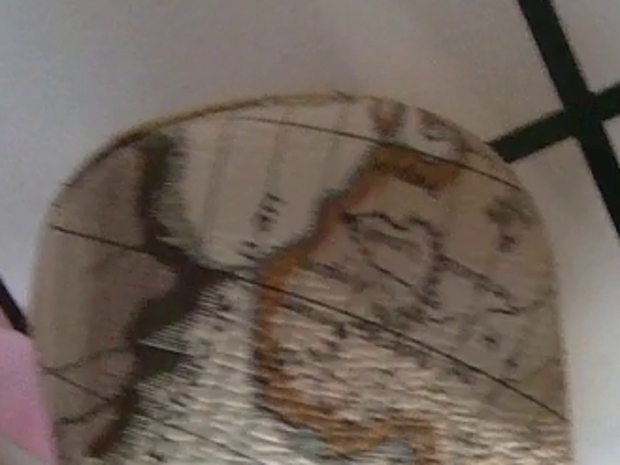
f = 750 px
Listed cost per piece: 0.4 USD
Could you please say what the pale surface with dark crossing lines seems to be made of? Possibly glazed tile
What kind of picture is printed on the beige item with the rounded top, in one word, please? Map
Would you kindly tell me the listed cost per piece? The listed cost is 0.4 USD per piece.
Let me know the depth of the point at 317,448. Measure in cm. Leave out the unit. 7.7
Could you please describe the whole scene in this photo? A rounded item with an old-fashioned map print fills much of the view, showing brown and orange outlines and thin dark lines. It is in front of a pale surface crossed by dark lines at the upper right. A bit of something pink shows at the left edge.
